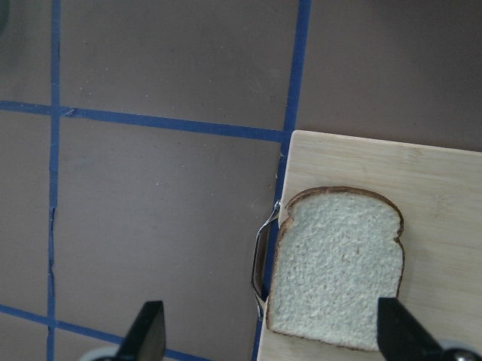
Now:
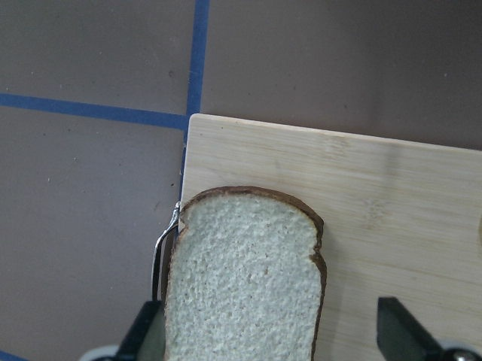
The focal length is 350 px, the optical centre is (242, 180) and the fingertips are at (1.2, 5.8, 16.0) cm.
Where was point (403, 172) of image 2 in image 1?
[463, 174]
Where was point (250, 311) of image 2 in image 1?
[342, 283]
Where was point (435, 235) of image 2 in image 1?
out of view
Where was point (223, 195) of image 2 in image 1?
[324, 194]
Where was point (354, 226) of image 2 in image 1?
[424, 214]
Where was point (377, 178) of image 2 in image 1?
[443, 178]
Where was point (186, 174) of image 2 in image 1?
[287, 177]
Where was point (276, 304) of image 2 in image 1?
[364, 277]
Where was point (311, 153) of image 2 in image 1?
[391, 160]
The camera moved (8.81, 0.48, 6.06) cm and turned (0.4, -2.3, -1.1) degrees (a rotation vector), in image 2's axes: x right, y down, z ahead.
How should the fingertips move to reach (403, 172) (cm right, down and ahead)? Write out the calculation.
Same point in image 1: (463, 174)
Lens distortion: small
Corrected for the turn = (463, 174) rotated by (-0.4, 2.3, 1.1) degrees = (483, 181)
Shift in x = 483 - 403 = 80 px
Pixels from centre = 483 - 242 = 241 px
Depth = (focal length × move right - pixels from centre × move ahead) / shift = (350 × 8.81 - 241 × 6.06) / 80 = (3083.5 - 1460.46) / 80 = 1623.04 / 80 = 20.3 cm
Right of the camera = (x - centre x) × depth / focal length = (403 - 242) × 20.3 / 350 = 9.3 cm
Down from the camera = (y - centre y) × depth / focal length = (172 - 180) × 20.3 / 350 = -0.5 cm
Offset = (right, down, depth) - fingertips = (9.3, -0.5, 20.3) - (1.2, 5.8, 16.0) = (8.1, -6.3, 4.3) cm
Between the fingers? no
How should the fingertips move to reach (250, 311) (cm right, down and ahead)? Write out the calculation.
Same point in image 1: (342, 283)
Lens distortion: small
Corrected for the turn = (342, 283) rotated by (-0.4, 2.3, 1.1) degrees = (356, 289)
Shift in x = 356 - 250 = 106 px
Pixels from centre = 356 - 242 = 114 px
Depth = (focal length × move right - pixels from centre × move ahead) / shift = (350 × 8.81 - 114 × 6.06) / 106 = (3083.5 - 690.84) / 106 = 2392.66 / 106 = 22.6 cm
Right of the camera = (x - centre x) × depth / focal length = (250 - 242) × 22.6 / 350 = 0.5 cm
Down from the camera = (y - centre y) × depth / focal length = (311 - 180) × 22.6 / 350 = 8.5 cm
Offset = (right, down, depth) - fingertips = (0.5, 8.5, 22.6) - (1.2, 5.8, 16.0) = (-0.7, 2.7, 6.6) cm
Between the fingers? no
